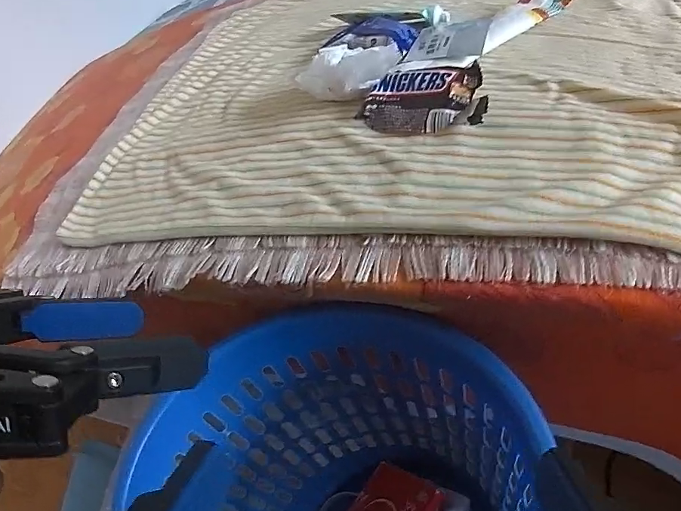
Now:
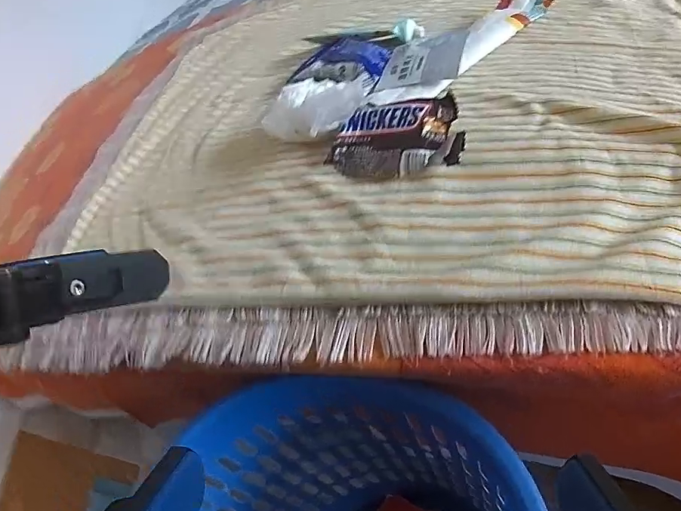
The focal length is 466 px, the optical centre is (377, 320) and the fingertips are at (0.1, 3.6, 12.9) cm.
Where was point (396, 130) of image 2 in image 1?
[425, 92]
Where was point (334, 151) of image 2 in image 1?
[364, 107]
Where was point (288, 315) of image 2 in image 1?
[315, 242]
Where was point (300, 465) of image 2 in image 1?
[301, 417]
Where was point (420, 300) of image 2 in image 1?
[444, 231]
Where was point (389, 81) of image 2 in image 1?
[417, 54]
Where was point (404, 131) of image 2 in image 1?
[432, 93]
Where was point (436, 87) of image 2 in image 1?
[461, 61]
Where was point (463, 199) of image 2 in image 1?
[484, 154]
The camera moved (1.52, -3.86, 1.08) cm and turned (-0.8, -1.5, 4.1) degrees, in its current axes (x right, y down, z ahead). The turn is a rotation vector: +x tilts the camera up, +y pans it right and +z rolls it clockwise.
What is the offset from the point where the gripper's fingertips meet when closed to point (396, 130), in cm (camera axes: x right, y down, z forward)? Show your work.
Same point in image 1: (425, 92)
Lens distortion: too large to triangulate
Depth by eye ≈ 25.0 cm
Right of the camera ≈ 1.1 cm
Down from the camera ≈ -10.8 cm
Offset = (right, down, depth) - fingertips = (1.1, -10.8, 25.0) - (0.1, 3.6, 12.9) = (1.0, -14.4, 12.1) cm
Is that point where the fingertips would close? no
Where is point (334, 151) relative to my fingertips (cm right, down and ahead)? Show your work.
Same point in image 1: (364, 107)
Lens distortion: too large to triangulate
Depth by eye ≈ 26.5 cm
Right of the camera ≈ -2.6 cm
Down from the camera ≈ -10.2 cm
Offset = (right, down, depth) - fingertips = (-2.6, -10.2, 26.5) - (0.1, 3.6, 12.9) = (-2.7, -13.8, 13.6) cm
Is that point where the fingertips would close? no
